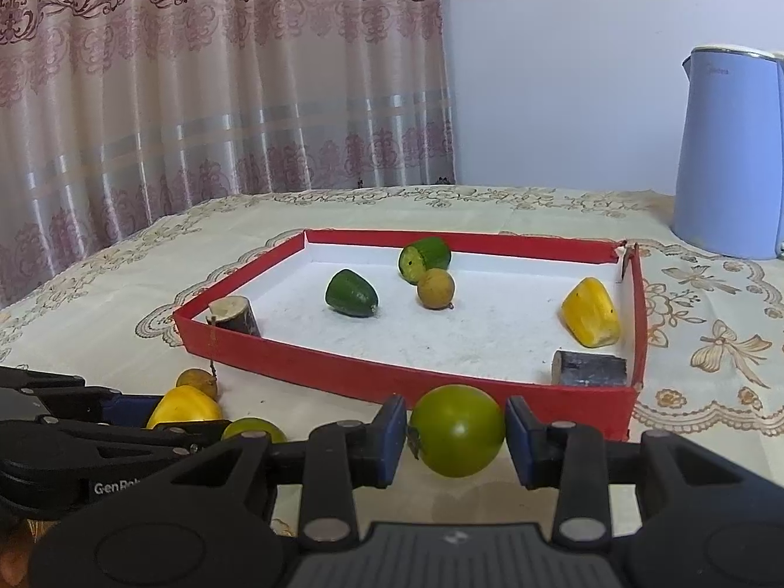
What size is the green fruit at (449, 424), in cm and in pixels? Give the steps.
True size: about 3.0 cm
Opposite edges: (420, 398), (492, 461)
Size in the image = sqrt((492 - 420)^2 + (461 - 398)^2) = 96 px
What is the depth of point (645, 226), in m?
0.49
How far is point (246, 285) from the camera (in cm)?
35.5
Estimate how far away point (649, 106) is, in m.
1.02
